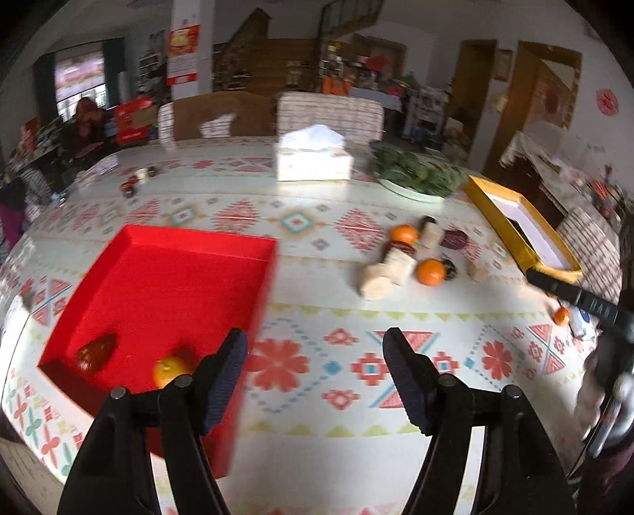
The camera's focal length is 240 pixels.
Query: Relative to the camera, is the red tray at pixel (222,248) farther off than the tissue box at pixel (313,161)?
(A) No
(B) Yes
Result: (A)
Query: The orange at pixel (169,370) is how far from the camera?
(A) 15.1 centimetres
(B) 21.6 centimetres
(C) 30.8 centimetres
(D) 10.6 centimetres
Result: (A)
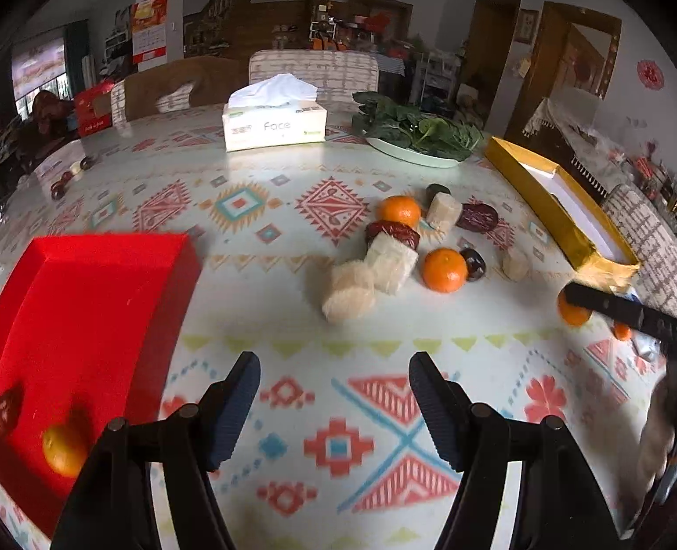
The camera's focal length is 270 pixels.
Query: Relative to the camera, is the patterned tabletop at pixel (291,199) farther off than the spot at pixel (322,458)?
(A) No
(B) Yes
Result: (B)
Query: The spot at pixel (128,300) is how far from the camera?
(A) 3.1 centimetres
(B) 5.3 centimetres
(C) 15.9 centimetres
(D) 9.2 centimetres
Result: (C)
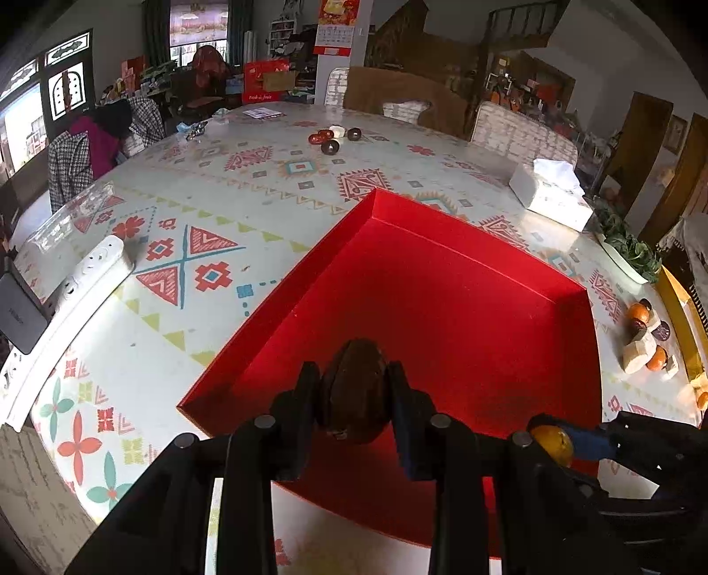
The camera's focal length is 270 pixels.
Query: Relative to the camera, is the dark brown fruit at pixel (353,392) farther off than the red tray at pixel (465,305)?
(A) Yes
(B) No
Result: (B)
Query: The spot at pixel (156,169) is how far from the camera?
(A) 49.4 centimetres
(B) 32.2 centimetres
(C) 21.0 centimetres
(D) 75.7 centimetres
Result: (B)
